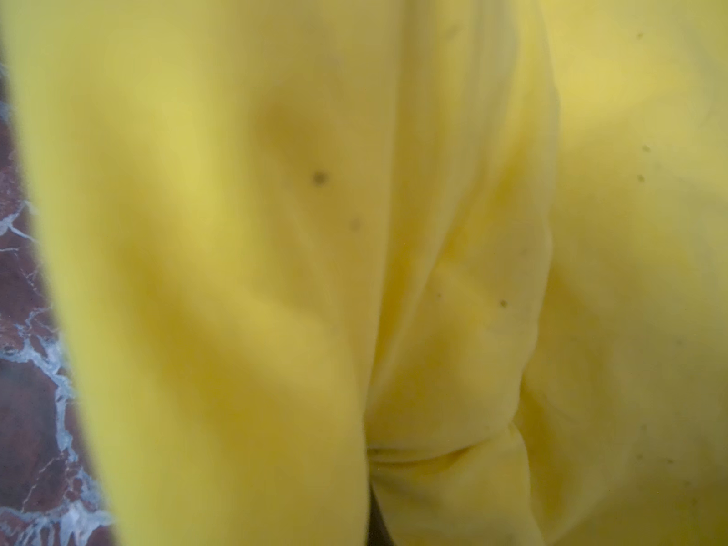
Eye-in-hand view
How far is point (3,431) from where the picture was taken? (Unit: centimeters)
11.2 centimeters, roughly.
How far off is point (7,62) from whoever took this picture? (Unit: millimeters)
I'd say 121 millimeters.
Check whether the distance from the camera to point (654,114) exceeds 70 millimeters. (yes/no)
yes
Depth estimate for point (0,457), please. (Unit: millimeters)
Roughly 111 millimeters from the viewpoint.
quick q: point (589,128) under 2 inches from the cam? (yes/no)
no
